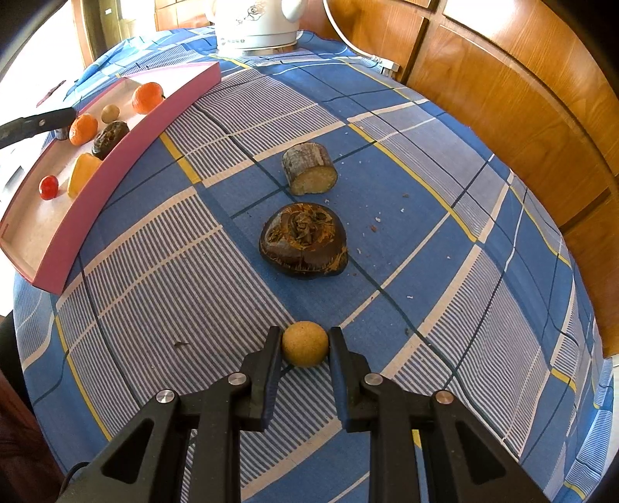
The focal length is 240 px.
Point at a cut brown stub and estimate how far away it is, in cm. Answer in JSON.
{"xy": [309, 172], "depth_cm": 14.0}
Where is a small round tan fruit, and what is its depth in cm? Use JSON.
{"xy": [305, 343], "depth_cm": 10.4}
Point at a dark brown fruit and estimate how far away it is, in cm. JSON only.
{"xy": [303, 240], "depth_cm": 12.2}
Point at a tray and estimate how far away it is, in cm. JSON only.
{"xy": [128, 154], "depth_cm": 13.9}
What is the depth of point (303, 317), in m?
0.130
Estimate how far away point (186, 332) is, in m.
0.116
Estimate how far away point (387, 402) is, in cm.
6.5
